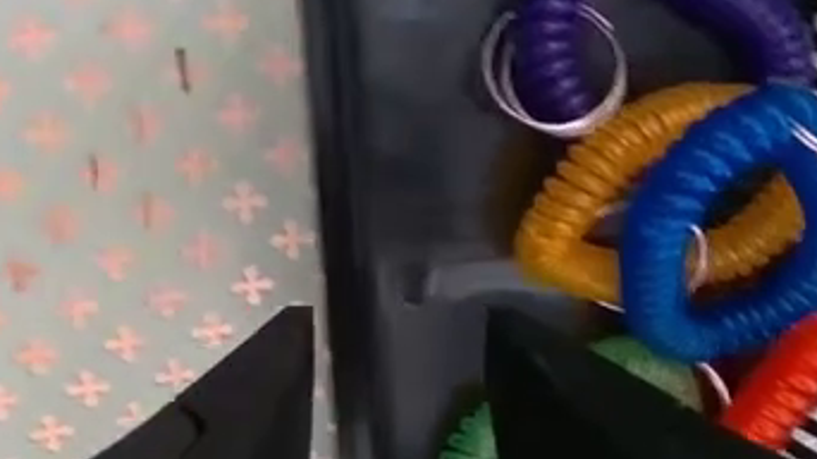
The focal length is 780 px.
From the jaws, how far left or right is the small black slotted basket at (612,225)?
right by 3.9 cm
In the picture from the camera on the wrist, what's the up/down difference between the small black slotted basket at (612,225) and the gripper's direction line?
up by 0.5 cm
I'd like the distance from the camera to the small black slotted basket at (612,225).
roughly 13.5 cm
